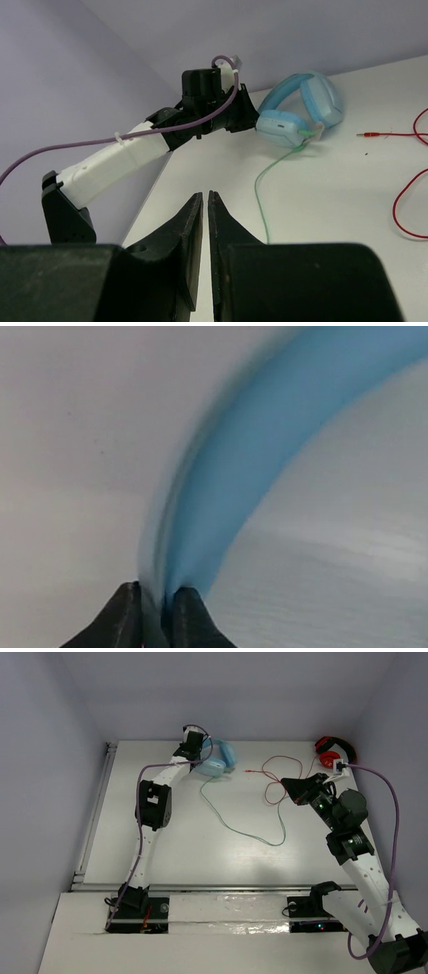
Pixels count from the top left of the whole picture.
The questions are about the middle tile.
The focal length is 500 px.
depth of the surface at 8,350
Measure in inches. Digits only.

7.1

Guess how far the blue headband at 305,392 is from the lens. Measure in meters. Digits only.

0.181

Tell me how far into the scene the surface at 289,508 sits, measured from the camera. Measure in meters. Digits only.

0.176

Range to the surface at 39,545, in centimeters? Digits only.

17.2

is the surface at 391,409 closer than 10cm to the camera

no

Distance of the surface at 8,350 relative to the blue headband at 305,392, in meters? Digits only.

0.106

